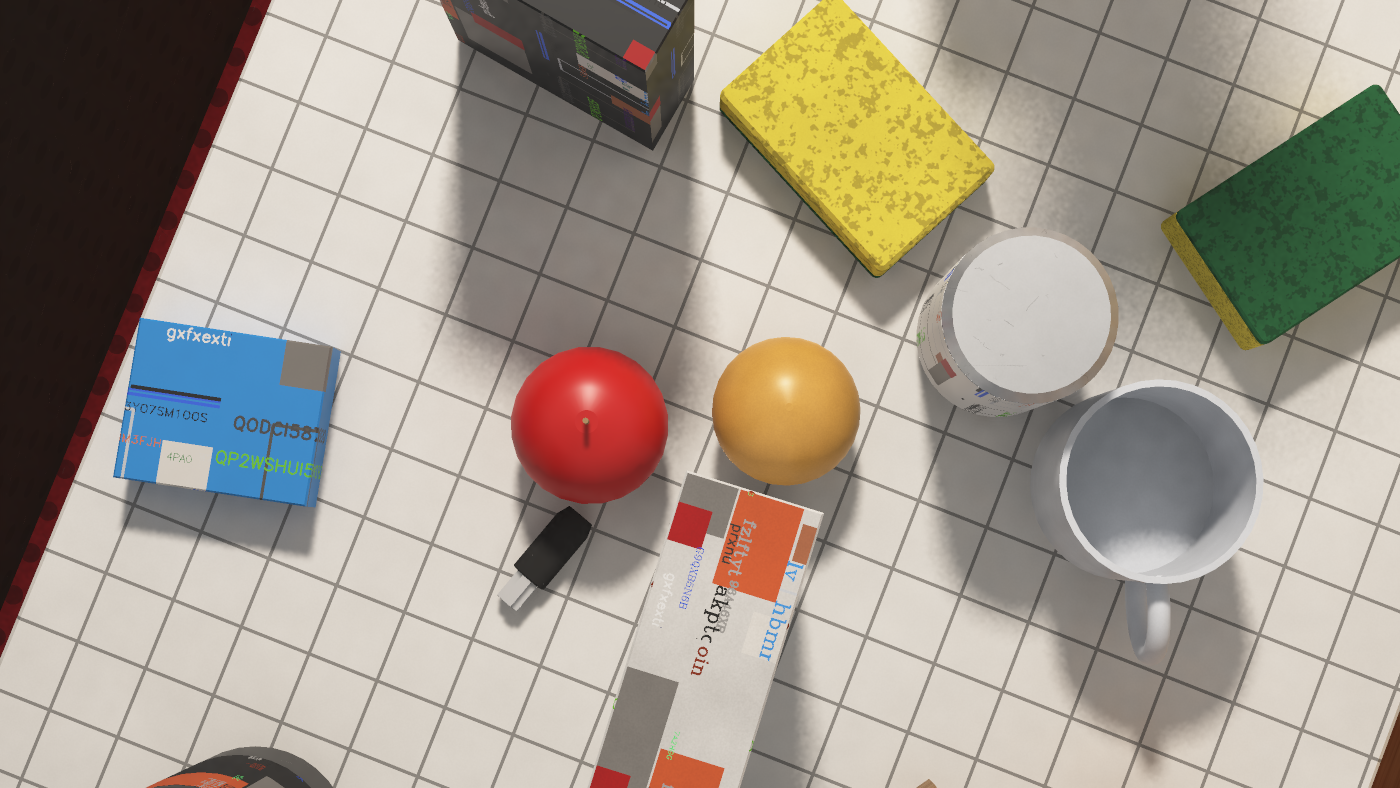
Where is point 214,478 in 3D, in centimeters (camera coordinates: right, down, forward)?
(-21.9, 3.8, 98.5)

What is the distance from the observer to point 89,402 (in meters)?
1.816

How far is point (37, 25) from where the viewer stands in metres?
1.396

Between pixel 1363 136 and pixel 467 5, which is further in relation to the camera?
pixel 1363 136

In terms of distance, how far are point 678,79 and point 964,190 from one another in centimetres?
14.0

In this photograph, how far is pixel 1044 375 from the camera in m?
0.907

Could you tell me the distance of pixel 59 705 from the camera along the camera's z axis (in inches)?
39.58

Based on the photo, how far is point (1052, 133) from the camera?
1025 mm

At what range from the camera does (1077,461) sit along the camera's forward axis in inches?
39.79

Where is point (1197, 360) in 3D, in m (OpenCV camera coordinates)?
(0.232, -0.016, 1.018)

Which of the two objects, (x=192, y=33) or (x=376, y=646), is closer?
(x=376, y=646)

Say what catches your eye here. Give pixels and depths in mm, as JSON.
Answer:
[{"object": "plug", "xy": [546, 556], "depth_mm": 998}, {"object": "mug", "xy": [1148, 494], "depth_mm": 1010}]

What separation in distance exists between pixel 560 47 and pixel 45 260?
2.632 ft

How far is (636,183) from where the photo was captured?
1.022m

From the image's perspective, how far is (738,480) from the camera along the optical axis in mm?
1013

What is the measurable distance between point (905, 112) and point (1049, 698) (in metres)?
0.277

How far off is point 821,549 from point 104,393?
978 millimetres

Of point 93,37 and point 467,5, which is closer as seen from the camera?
point 467,5
